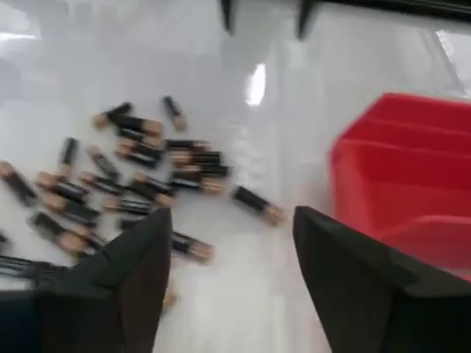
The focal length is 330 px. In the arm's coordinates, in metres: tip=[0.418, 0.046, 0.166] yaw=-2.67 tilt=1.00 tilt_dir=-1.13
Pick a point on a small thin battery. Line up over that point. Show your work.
Small thin battery: at (100, 161)
Where the gripper would land: (202, 326)
Offset right in the image ~ -0.096 m
Offset up in the image ~ 0.134 m
Image right, in the arm's axes = (cos(yaw), sin(yaw)) = (cos(-2.67), sin(-2.67)) = (-0.891, -0.454)
Image up, in the arm's axes = (-sin(yaw), cos(yaw)) = (0.454, -0.891)
Move = offset right * image right + offset up * image up = -0.096 * (-0.891, -0.454) + 0.134 * (0.454, -0.891) = (0.146, -0.076) m
New position = tip + move = (0.418, 0.046) + (0.146, -0.076) = (0.564, -0.030) m
Length of the move = sqrt(0.146**2 + (-0.076)**2) = 0.165 m
Already lined up (within 0.02 m)? 0.165 >= 0.02, so no
